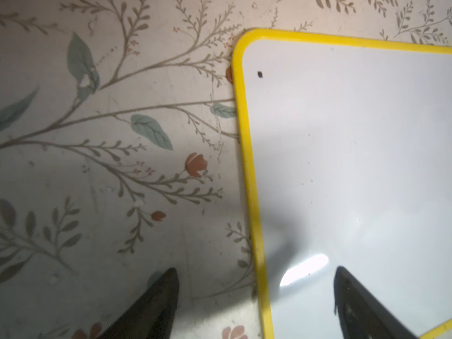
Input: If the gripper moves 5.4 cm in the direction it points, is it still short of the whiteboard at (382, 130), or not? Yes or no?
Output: yes
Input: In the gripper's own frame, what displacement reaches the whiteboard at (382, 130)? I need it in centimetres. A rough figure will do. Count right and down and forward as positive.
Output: [9, -5, 8]
